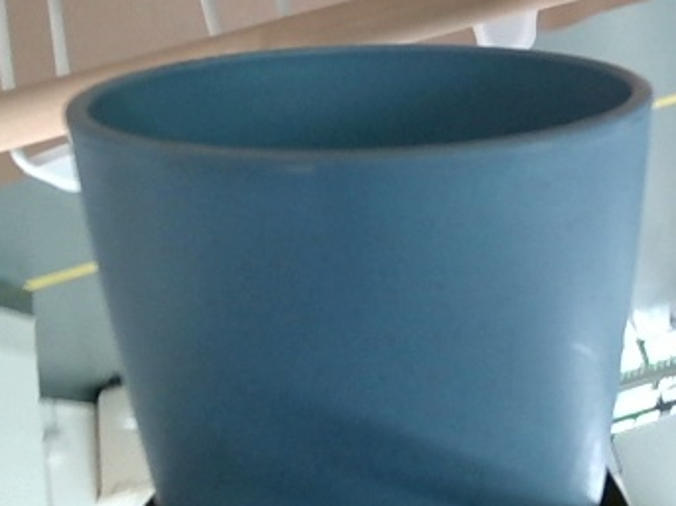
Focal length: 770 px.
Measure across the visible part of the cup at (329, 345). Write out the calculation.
Actual size ≈ 7.0 cm
Endpoints: (119, 345), (619, 345)
Size in pixels = 619 − 119 = 500 px
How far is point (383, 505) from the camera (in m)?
0.100
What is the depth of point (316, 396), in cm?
9.4
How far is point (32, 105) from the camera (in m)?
0.177
